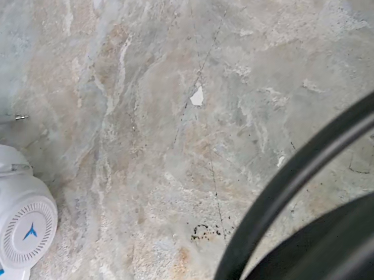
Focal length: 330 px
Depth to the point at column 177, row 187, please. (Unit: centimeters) 36.2
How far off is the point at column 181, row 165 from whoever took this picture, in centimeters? 36.6
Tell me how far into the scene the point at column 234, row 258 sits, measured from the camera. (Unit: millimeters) 76
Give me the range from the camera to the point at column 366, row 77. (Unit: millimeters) 336
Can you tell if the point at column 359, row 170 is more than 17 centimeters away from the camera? Yep.
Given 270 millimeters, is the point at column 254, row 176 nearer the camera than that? Nope.
